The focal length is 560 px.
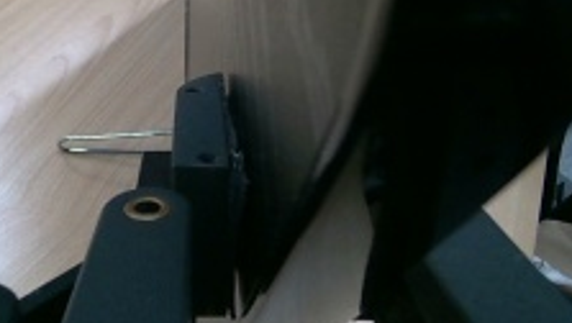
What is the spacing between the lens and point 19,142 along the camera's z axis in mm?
290

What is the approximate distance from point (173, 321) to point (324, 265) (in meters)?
0.022

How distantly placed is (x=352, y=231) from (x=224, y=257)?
0.028 meters

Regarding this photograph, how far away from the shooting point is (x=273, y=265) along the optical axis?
0.247ft

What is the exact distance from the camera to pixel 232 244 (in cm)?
8.9

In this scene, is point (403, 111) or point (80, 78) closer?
point (403, 111)

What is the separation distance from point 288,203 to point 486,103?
2.7 cm

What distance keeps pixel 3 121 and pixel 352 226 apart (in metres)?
0.280

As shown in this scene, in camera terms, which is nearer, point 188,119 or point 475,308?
point 475,308

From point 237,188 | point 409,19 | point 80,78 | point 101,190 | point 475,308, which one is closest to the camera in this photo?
point 409,19

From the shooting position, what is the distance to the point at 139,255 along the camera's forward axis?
0.067 metres

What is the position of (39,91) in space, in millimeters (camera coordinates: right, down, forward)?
(-145, -41, 310)

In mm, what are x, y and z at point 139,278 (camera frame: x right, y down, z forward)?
(-17, 13, 63)

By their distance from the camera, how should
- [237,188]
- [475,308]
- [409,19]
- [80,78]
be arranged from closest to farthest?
1. [409,19]
2. [475,308]
3. [237,188]
4. [80,78]

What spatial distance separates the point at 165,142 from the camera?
13.24 inches

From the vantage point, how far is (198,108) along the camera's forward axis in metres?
0.100

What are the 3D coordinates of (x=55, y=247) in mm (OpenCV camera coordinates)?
(-118, 44, 275)

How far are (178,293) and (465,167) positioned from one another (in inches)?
1.28

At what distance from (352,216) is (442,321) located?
0.054ft

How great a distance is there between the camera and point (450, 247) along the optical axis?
75 mm

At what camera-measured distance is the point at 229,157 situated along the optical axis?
3.43 inches

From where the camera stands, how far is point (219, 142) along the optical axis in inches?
3.51
